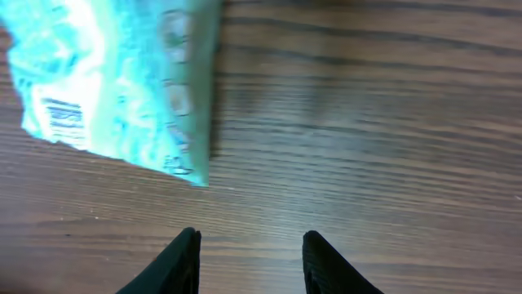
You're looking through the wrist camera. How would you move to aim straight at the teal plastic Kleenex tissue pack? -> 4.7 cm to the left and 6.2 cm up
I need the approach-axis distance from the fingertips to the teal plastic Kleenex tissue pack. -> Around 1.6 cm
